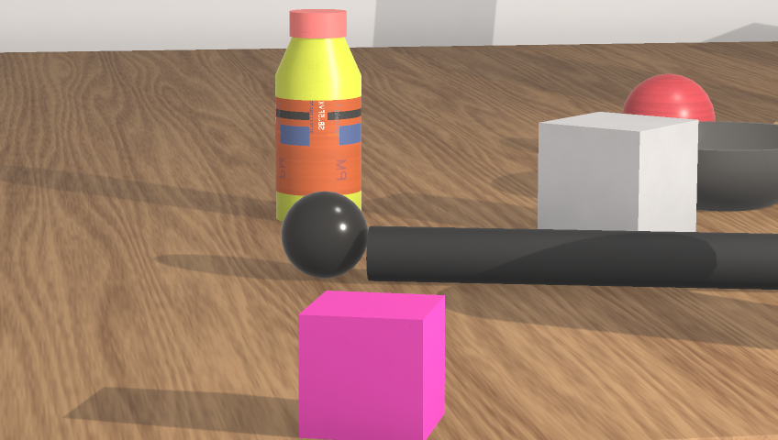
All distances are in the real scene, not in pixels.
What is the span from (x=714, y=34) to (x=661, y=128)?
3.741 ft

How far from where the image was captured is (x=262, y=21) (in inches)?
86.08

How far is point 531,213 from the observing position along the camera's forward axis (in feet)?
4.088

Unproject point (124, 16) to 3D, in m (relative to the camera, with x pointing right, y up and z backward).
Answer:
(-0.247, 0.190, -2.164)

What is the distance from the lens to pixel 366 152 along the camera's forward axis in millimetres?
1481

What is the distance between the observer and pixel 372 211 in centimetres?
125.2

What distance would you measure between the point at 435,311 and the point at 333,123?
42.1 centimetres

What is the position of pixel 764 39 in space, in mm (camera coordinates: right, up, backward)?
(367, 176, -2271)

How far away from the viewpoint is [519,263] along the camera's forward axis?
1.033 m

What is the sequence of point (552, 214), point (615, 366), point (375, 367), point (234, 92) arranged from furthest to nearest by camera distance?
point (234, 92), point (552, 214), point (615, 366), point (375, 367)

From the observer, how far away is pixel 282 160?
1213 millimetres

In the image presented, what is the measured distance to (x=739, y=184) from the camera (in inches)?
48.13

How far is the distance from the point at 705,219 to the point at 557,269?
216 millimetres

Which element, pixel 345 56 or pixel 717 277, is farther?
pixel 345 56

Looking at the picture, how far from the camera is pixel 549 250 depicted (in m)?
1.031

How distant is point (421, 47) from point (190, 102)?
0.492 m

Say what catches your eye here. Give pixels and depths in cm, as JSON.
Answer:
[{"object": "bottle", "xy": [317, 111], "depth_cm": 119.9}, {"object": "ball", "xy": [324, 235], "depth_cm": 104.2}]

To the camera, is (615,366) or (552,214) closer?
(615,366)
